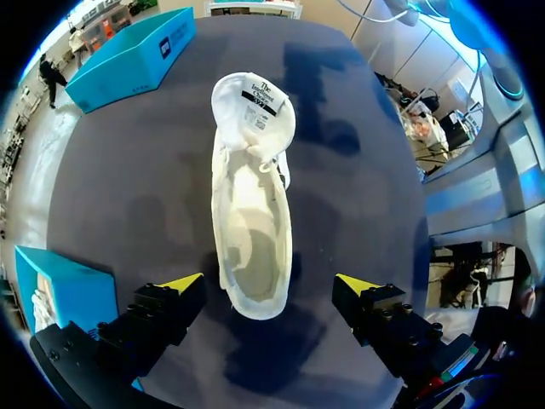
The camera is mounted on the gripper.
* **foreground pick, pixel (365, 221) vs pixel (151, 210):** Pixel (151, 210)
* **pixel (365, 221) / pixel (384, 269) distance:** 3.8 inches
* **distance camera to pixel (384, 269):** 10.4 inches
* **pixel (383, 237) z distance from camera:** 10.9 inches
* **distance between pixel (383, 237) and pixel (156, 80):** 23.2 inches
